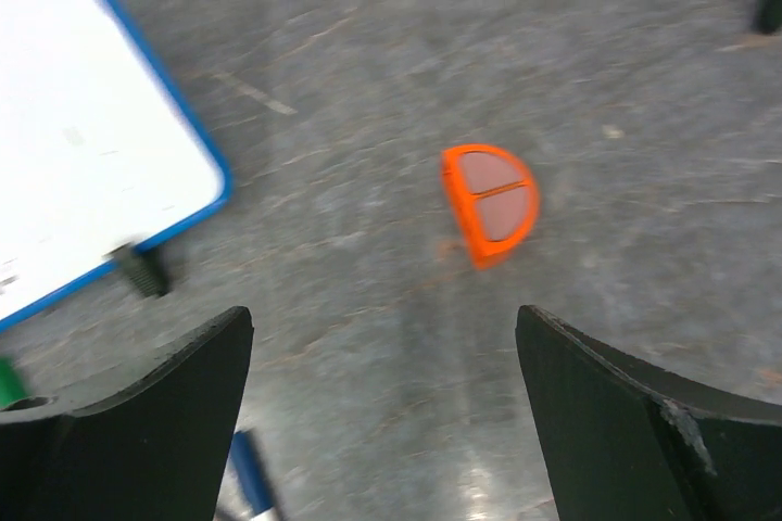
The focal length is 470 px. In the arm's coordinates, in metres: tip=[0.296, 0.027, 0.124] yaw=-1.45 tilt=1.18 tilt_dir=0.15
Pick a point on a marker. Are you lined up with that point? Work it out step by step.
Marker: pixel (252, 483)
Where the gripper would land if lowered straight down: (405, 353)
Gap right in the picture ≈ -0.077 m
Gap up in the picture ≈ -0.065 m
Picture right, in the arm's axes = (cos(yaw), sin(yaw)) = (cos(-1.45), sin(-1.45)) = (0.121, -0.993)
Picture up, in the arm's axes = (-sin(yaw), cos(yaw)) = (0.993, 0.121)
Move = gap right · picture right + gap up · picture up = -0.077 · (0.121, -0.993) + (-0.065) · (0.993, 0.121) = (-0.074, 0.069) m
Target = tip + move = (0.296, 0.027) + (-0.074, 0.069) = (0.222, 0.096) m
Distance to move = √((-0.074)² + 0.069²) = 0.101 m
Lined up (within 0.02 m)? 0.101 ≥ 0.02, so no
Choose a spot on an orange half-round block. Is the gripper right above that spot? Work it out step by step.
Orange half-round block: pixel (489, 185)
Where the gripper would land if lowered straight down: (405, 353)
Gap right in the picture ≈ 0.047 m
Gap up in the picture ≈ 0.084 m
Picture right, in the arm's axes = (cos(yaw), sin(yaw)) = (cos(-1.45), sin(-1.45)) = (0.121, -0.993)
Picture up, in the arm's axes = (-sin(yaw), cos(yaw)) = (0.993, 0.121)
Move = gap right · picture right + gap up · picture up = 0.047 · (0.121, -0.993) + 0.084 · (0.993, 0.121) = (0.089, -0.037) m
Target = tip + move = (0.296, 0.027) + (0.089, -0.037) = (0.385, -0.010) m
Distance to move = √(0.089² + (-0.037)²) = 0.096 m
Lined up (within 0.02 m)? 0.096 ≥ 0.02, so no
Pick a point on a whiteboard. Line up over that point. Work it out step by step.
Whiteboard: pixel (79, 170)
Where the gripper would land if lowered straight down: (405, 353)
Gap right in the picture ≈ -0.159 m
Gap up in the picture ≈ 0.087 m
Picture right, in the arm's axes = (cos(yaw), sin(yaw)) = (cos(-1.45), sin(-1.45)) = (0.121, -0.993)
Picture up, in the arm's axes = (-sin(yaw), cos(yaw)) = (0.993, 0.121)
Move = gap right · picture right + gap up · picture up = -0.159 · (0.121, -0.993) + 0.087 · (0.993, 0.121) = (0.067, 0.168) m
Target = tip + move = (0.296, 0.027) + (0.067, 0.168) = (0.363, 0.195) m
Distance to move = √(0.067² + 0.168²) = 0.181 m
Lined up before the move (within 0.02 m)? 0.181 ≥ 0.02, so no
